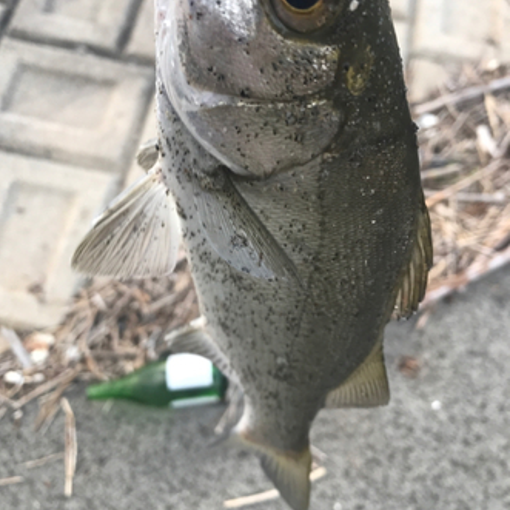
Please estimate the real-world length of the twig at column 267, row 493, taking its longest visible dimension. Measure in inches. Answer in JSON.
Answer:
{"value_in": 3.7}
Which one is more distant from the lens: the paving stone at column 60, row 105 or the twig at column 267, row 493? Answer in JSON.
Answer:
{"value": "paving stone"}
